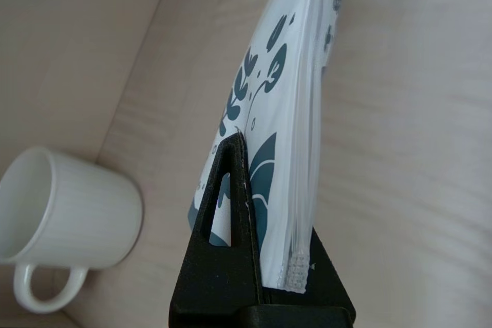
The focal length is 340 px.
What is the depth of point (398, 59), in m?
0.23
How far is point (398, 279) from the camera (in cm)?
19.3
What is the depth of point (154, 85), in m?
0.37
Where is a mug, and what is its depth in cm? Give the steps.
Location: (64, 212)
Edges: (28, 309), (87, 162)
Apparent span = √((87 - 28)² + (309 - 162)²) = 158 px
Actual span ≈ 12.1 cm
Depth = focal length · actual span / apparent span = 340 · 12.1 / 158 = 26.0 cm
